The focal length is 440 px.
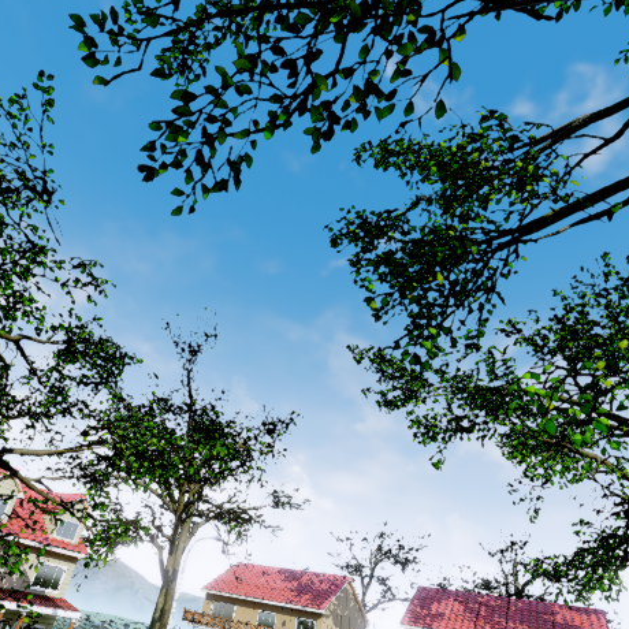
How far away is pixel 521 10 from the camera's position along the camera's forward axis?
2.77 meters

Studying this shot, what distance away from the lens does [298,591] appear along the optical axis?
40.6 metres

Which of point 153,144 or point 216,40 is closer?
point 153,144

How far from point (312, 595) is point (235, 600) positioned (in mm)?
7827

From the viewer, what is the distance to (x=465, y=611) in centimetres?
3555

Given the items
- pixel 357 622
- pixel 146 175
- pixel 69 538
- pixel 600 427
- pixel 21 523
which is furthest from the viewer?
pixel 357 622

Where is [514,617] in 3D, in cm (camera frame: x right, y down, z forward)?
(1478, 2287, 3452)

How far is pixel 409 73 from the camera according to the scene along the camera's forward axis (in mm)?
2894

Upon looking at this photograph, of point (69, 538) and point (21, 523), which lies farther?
point (69, 538)

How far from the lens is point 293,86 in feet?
10.1

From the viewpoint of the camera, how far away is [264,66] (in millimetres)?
3221

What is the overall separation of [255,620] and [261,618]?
2.38 ft

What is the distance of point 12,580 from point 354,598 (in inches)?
1283

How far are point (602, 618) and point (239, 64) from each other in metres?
44.0

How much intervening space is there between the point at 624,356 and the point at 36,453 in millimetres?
21877

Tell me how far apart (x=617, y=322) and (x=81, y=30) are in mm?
35126

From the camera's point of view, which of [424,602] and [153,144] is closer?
[153,144]

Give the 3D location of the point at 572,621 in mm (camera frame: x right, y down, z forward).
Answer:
(18319, 22245, 33567)

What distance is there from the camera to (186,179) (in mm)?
3257

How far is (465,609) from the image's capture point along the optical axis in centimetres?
3604

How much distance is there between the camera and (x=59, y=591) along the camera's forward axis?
2429 centimetres

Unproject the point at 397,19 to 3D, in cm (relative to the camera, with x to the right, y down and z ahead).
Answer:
(54, -203, 311)

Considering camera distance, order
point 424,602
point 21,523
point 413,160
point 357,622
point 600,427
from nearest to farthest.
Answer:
point 600,427, point 413,160, point 21,523, point 424,602, point 357,622
